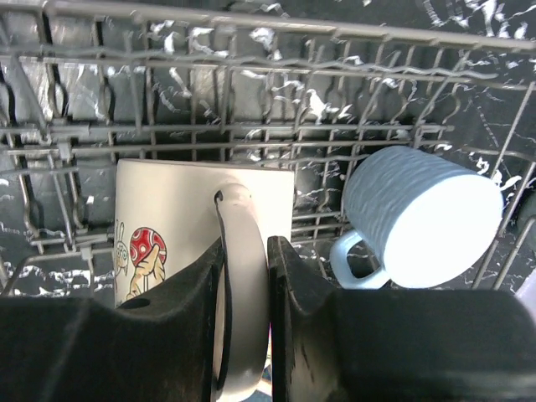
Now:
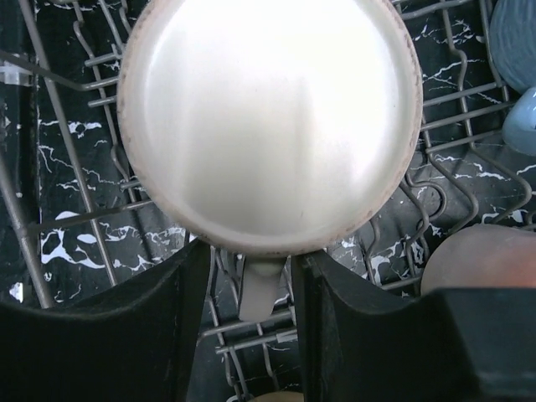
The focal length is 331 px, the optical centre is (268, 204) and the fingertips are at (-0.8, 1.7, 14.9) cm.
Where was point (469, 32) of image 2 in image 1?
[338, 170]
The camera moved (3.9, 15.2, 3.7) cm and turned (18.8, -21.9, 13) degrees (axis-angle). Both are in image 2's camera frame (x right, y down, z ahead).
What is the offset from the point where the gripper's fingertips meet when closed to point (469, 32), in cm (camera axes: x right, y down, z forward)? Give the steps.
In image 1: (338, 170)
Lens distortion: small
With the camera's turn undone = (338, 170) rotated by (-18.8, 21.9, -13) degrees = (493, 250)
Disparity in y = 250 - 32 = 218 px
Pixels from centre = 250 - 204 = 46 px
Depth = (focal length * move down - pixels from centre * move ahead) / disparity = (331 * 15.2 - 46 * 3.7) / 218 = (5031.2 - 170.2) / 218 = 4861 / 218 = 22.3 cm
Right of the camera ~ 13.7 cm
Down from the camera ~ -11.8 cm
Offset = (right, down, depth) - fingertips = (13.7, -11.8, 22.3) - (-0.8, 1.7, 14.9) = (14.5, -13.5, 7.4) cm
Is that point where the fingertips would close? no
